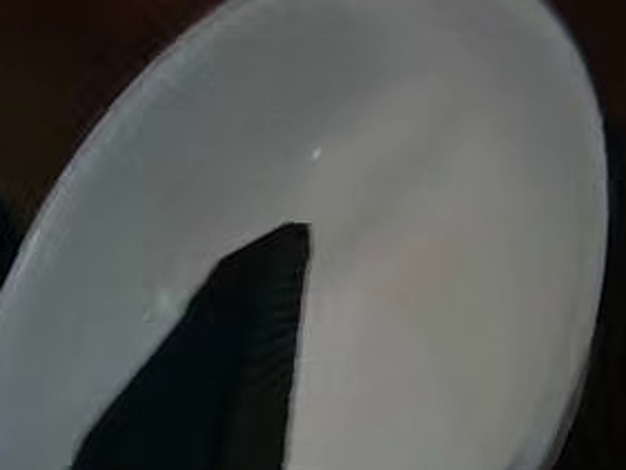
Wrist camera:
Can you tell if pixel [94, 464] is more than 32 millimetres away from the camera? Yes.
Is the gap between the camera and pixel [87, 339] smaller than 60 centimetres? Yes.
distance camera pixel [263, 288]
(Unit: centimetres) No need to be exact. About 9 centimetres.
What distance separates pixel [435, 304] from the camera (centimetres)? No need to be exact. 21 centimetres, roughly.
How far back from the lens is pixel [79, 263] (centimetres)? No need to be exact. Maybe 25 centimetres.
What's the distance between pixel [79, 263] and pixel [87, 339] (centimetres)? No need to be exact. 2 centimetres or so.
